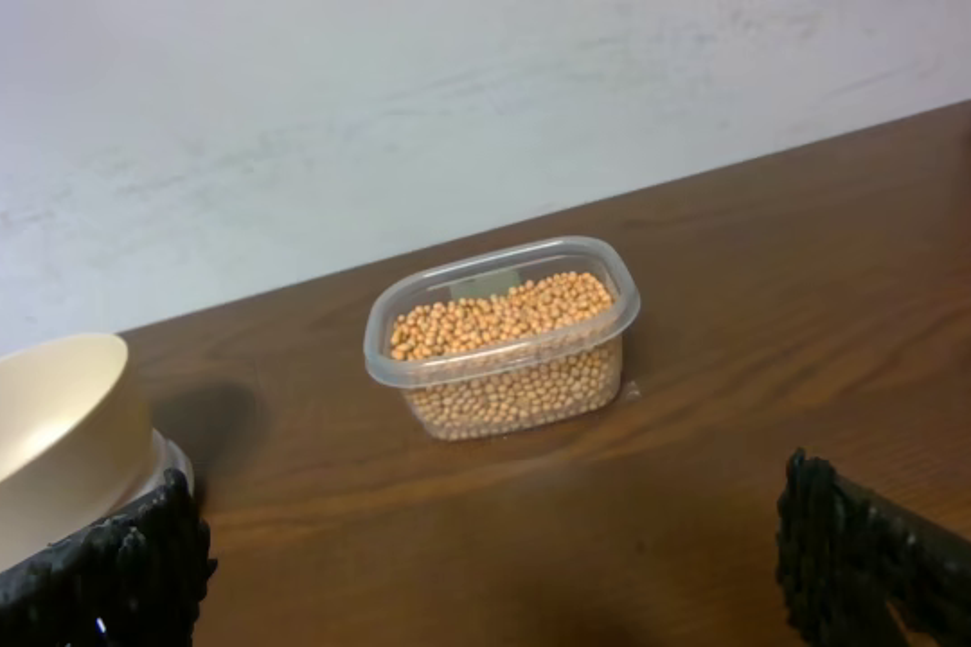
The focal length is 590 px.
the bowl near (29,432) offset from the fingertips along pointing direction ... 24.5 centimetres
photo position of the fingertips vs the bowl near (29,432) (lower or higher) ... Lower
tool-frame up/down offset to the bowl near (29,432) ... Down by 15.6 centimetres
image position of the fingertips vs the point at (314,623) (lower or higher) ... Higher
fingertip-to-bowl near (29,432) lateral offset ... Left by 30.0 centimetres
